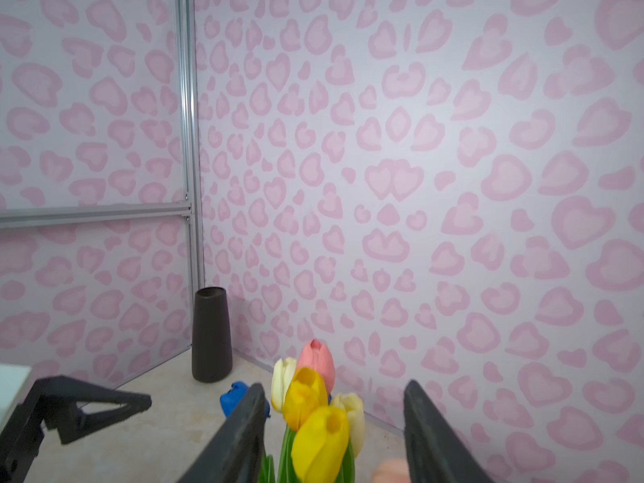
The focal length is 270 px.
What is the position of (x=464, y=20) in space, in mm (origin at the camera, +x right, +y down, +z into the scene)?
(239, -346, 443)

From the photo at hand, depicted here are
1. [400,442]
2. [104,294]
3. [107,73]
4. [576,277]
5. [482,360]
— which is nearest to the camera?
[576,277]

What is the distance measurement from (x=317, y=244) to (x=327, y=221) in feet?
0.198

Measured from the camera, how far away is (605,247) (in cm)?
38.3

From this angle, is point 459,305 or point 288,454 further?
point 459,305

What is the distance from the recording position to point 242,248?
0.782 metres

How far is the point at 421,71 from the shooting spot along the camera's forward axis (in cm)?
48.9

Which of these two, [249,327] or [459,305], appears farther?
[249,327]

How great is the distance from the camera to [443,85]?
47.2 cm

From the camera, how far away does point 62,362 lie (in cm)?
64.6

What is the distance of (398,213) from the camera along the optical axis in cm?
54.1

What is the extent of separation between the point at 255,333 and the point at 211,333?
0.157 m

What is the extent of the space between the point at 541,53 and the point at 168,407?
93.8cm

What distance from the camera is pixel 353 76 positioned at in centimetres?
55.6

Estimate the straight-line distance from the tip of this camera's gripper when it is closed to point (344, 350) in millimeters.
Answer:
589

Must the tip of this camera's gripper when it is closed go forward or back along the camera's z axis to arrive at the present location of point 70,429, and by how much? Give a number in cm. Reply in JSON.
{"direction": "forward", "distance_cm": 15.9}

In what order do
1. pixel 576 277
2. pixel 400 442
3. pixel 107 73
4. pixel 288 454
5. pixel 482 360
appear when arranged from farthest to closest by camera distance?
pixel 107 73 → pixel 400 442 → pixel 482 360 → pixel 576 277 → pixel 288 454

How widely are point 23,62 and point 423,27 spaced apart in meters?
0.744

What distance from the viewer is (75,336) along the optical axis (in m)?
0.659

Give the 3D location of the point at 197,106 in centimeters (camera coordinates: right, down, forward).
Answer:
(-35.4, -36.0, 79.1)

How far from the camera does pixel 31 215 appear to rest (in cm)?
54.2

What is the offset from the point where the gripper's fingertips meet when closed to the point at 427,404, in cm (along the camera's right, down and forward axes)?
(2.8, -0.6, -1.6)

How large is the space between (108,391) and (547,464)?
0.671 meters

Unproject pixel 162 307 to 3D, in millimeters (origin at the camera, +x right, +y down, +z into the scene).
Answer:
(-473, 184, 823)

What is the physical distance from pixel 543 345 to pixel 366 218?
0.375 meters

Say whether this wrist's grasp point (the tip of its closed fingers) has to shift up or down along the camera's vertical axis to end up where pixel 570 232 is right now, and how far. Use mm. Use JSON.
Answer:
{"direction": "up", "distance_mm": 65}
